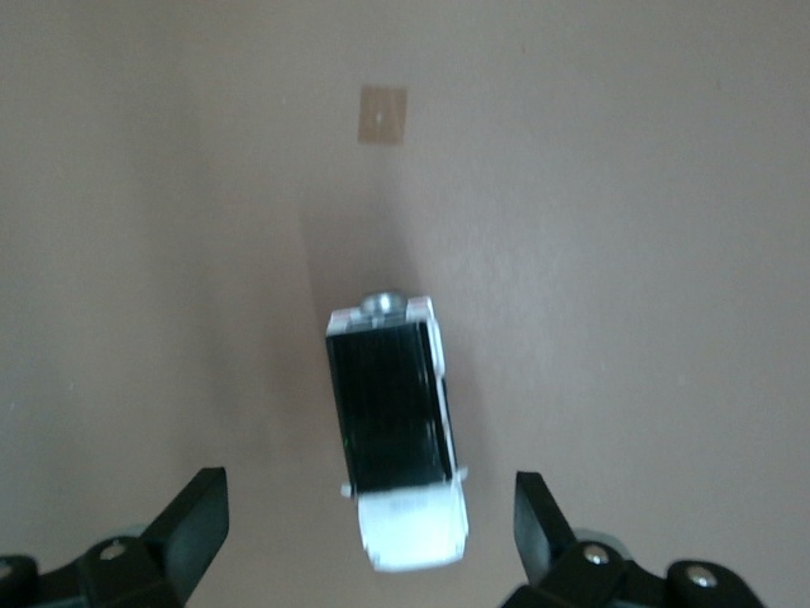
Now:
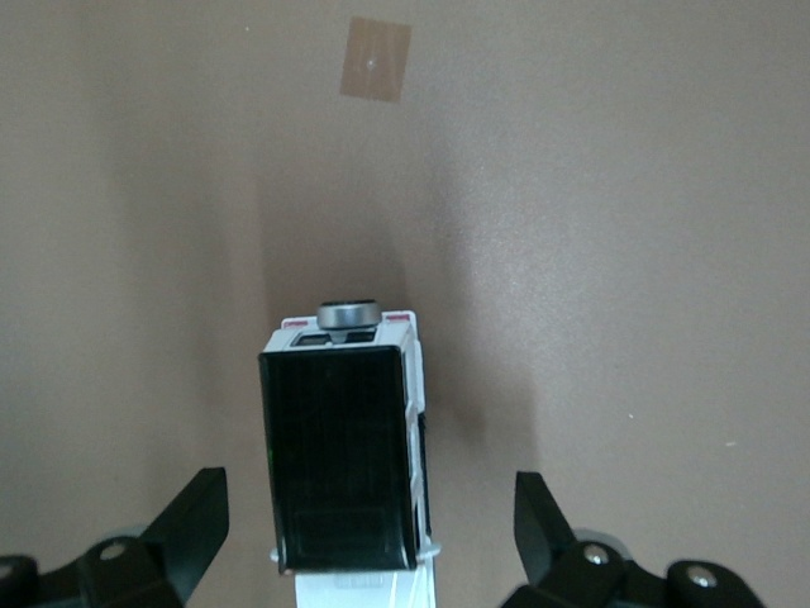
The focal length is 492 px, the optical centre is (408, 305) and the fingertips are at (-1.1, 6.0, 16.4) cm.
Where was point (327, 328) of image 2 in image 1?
[368, 314]
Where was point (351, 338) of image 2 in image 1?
[388, 320]
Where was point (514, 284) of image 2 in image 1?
[503, 274]
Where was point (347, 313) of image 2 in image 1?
[382, 301]
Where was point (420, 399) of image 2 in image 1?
[442, 365]
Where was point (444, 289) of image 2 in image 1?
[451, 283]
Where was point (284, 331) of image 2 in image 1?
[336, 319]
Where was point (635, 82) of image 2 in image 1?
[577, 115]
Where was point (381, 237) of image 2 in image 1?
[398, 246]
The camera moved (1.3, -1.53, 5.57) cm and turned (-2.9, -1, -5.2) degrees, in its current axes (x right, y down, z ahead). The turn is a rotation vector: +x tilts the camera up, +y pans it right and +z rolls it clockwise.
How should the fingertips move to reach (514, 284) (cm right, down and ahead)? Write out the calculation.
Match in image 1: (503, 274)
Lens distortion: small
With the camera's turn undone = (503, 274) rotated by (2.9, 1, 5.2) degrees = (516, 258)
Disparity in y = 258 - 284 = -26 px
Pixels from centre = 258 - 305 = -47 px
Depth = (focal length · move down - pixels from centre · move ahead) / disparity = (492 · (-1.53) - (-47) · 5.57) / (-26) = (-752.76 - (-261.79)) / (-26) = -490.97 / (-26) = 18.9 cm
Right of the camera = (x - centre x) · depth / focal length = (514 - 408) · 18.9 / 492 = 4.1 cm
Down from the camera = (y - centre y) · depth / focal length = (284 - 305) · 18.9 / 492 = -0.8 cm
Offset = (right, down, depth) - fingertips = (4.1, -0.8, 18.9) - (-1.1, 6.0, 16.4) = (5.2, -6.8, 2.5) cm
Between the fingers? no
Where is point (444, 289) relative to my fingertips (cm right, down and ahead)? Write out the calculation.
Match in image 1: (451, 283)
Lens distortion: small
With the camera's turn undone = (451, 283) rotated by (2.9, 1, 5.2) degrees = (463, 262)
Disparity in y = 262 - 289 = -27 px
Pixels from centre = 262 - 305 = -43 px
Depth = (focal length · move down - pixels from centre · move ahead) / disparity = (492 · (-1.53) - (-43) · 5.57) / (-27) = (-752.76 - (-239.51)) / (-27) = -513.25 / (-27) = 19.0 cm
Right of the camera = (x - centre x) · depth / focal length = (444 - 408) · 19.0 / 492 = 1.4 cm
Down from the camera = (y - centre y) · depth / focal length = (289 - 305) · 19.0 / 492 = -0.6 cm
Offset = (right, down, depth) - fingertips = (1.4, -0.6, 19.0) - (-1.1, 6.0, 16.4) = (2.5, -6.6, 2.6) cm
Between the fingers? no
